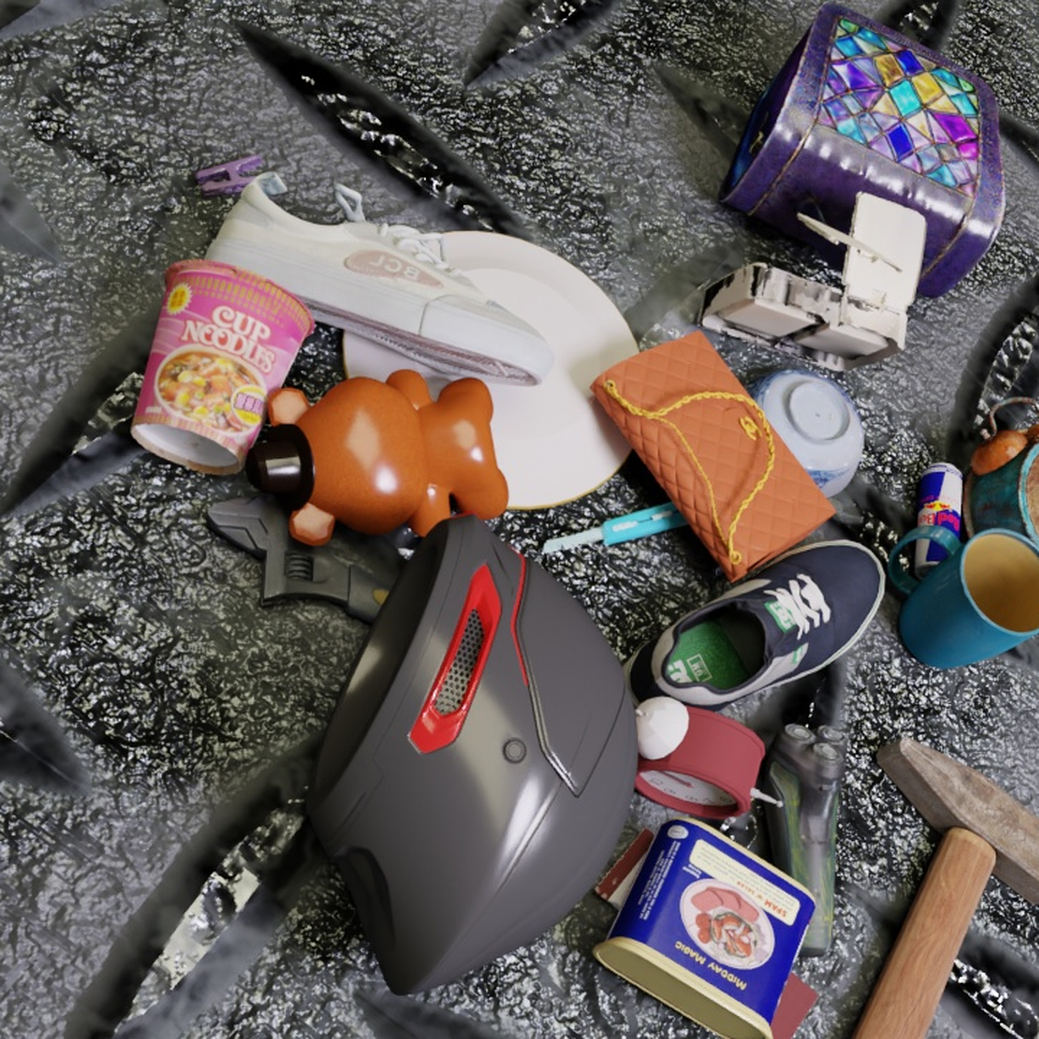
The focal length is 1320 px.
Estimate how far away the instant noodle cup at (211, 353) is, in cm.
83.6
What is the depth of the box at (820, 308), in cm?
99.2
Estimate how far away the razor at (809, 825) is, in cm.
87.8
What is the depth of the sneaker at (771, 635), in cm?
92.5
